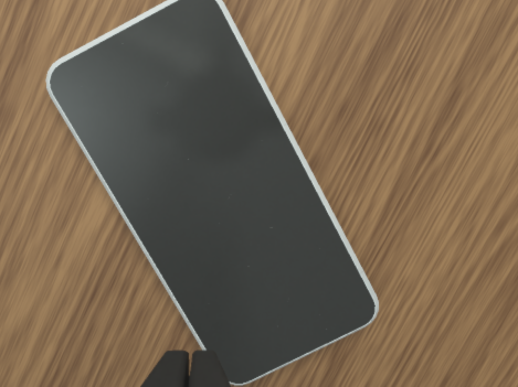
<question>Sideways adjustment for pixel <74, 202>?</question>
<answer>5.7 cm left</answer>
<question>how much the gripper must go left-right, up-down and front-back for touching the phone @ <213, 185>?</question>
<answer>0.1 cm right / 0.6 cm up / 10.4 cm forward</answer>
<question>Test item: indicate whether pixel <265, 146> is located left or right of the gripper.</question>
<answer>right</answer>
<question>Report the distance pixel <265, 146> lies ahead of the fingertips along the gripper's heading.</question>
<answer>about 10.5 cm</answer>
